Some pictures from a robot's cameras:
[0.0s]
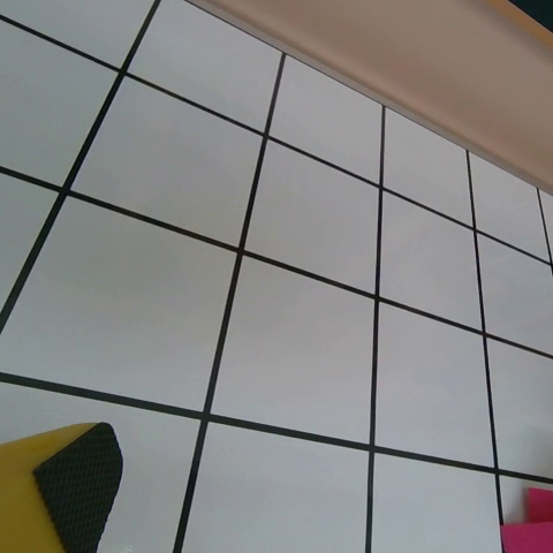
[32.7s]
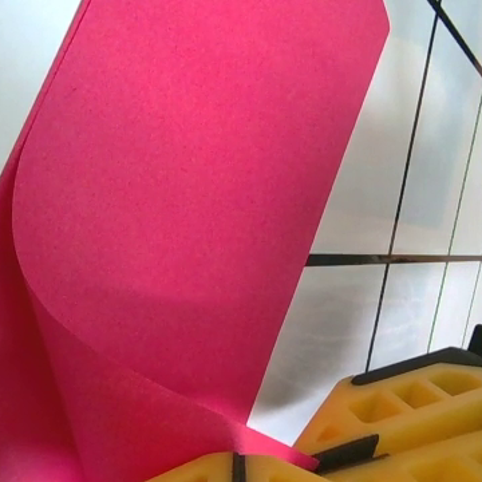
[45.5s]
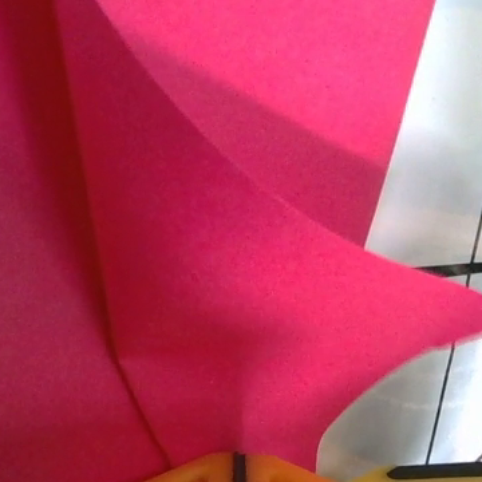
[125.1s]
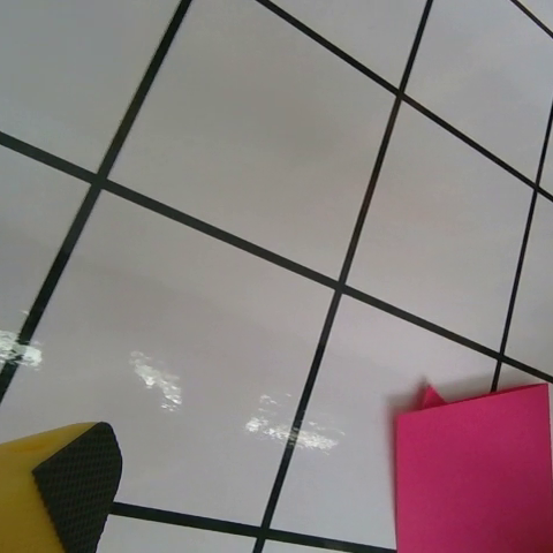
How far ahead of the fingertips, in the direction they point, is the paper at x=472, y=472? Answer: about 8.1 cm
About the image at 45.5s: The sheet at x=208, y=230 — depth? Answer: about 7.2 cm
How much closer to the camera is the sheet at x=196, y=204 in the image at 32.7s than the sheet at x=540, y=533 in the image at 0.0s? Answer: 17.1 cm
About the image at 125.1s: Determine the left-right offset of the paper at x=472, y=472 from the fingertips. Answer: 6.4 cm right
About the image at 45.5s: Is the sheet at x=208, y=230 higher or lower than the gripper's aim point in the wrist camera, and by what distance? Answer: 4.7 cm up
